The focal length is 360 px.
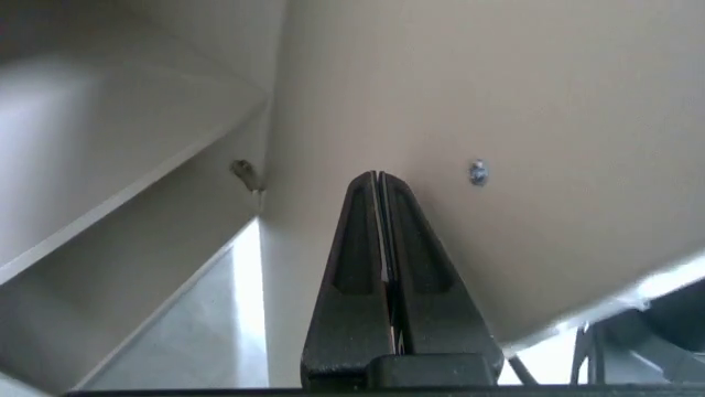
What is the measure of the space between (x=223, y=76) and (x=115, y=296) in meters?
0.354

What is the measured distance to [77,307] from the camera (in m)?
0.493

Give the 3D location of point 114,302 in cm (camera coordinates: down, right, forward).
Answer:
(14.3, -34.5, 51.4)

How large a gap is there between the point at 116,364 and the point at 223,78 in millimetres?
478

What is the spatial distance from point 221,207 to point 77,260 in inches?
8.87

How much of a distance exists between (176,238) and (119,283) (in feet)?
0.348

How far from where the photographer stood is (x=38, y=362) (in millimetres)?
445

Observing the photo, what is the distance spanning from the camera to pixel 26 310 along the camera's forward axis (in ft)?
1.537

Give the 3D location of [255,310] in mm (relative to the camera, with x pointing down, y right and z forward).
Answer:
(207, -189, 695)

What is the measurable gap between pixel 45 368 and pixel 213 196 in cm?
33.2

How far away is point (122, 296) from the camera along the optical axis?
524 millimetres

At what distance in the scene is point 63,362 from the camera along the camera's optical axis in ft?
1.494

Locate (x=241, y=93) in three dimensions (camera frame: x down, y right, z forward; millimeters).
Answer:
(-140, -141, 454)

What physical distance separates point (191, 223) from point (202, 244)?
4.4cm

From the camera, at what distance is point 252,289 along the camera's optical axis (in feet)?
2.342

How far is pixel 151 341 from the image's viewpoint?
23.48 inches

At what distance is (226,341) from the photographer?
2.111 ft

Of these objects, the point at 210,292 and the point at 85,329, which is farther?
the point at 210,292

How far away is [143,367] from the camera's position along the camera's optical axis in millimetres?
572
